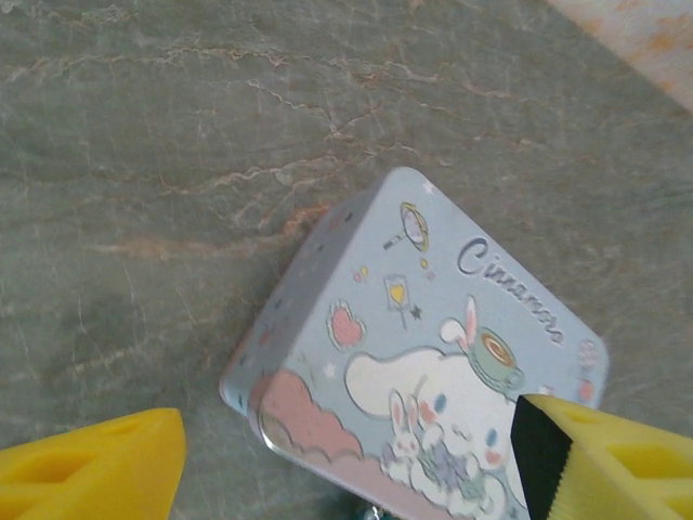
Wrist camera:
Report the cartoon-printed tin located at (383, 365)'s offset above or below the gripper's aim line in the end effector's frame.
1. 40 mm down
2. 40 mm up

1

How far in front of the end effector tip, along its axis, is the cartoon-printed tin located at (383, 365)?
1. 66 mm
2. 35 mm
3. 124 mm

1

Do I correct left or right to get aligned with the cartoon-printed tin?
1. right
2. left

1

